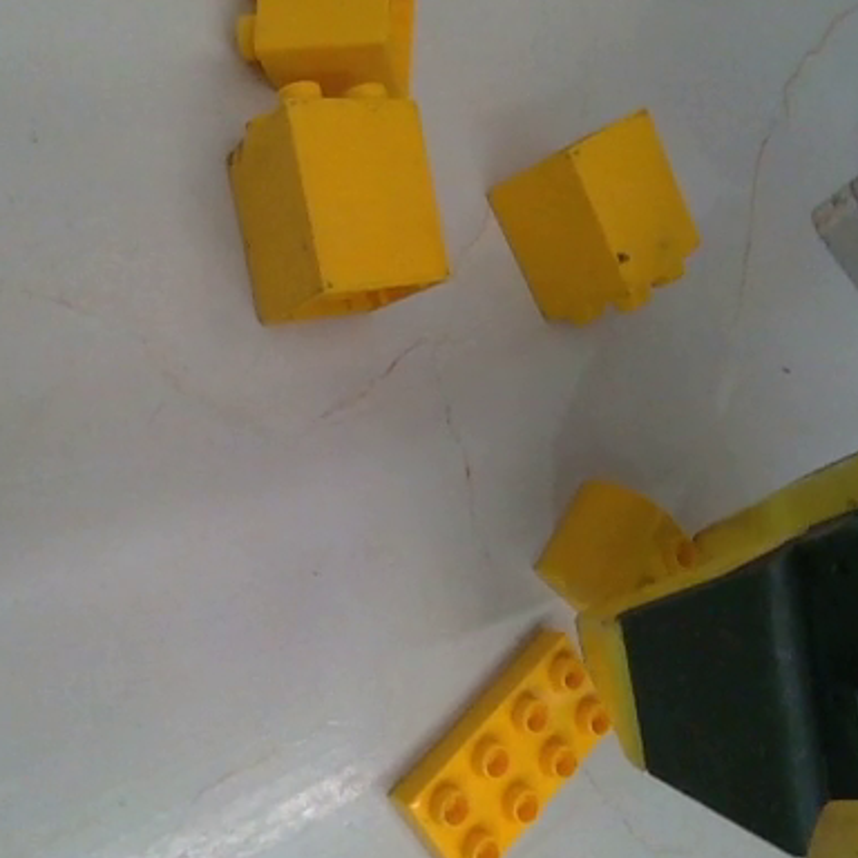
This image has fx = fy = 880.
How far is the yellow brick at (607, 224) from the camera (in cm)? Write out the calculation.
Actual span: about 4.3 cm
Endpoints: (521, 265), (679, 190)
Apparent span = sqrt((679 - 521)^2 + (265 - 190)^2) = 175 px
Distance = focal length * actual span / apparent span = 880 * 4.3 / 175 = 21.6 cm
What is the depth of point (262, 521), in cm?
20.0
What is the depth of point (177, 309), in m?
0.19
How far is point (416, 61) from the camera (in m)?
0.22
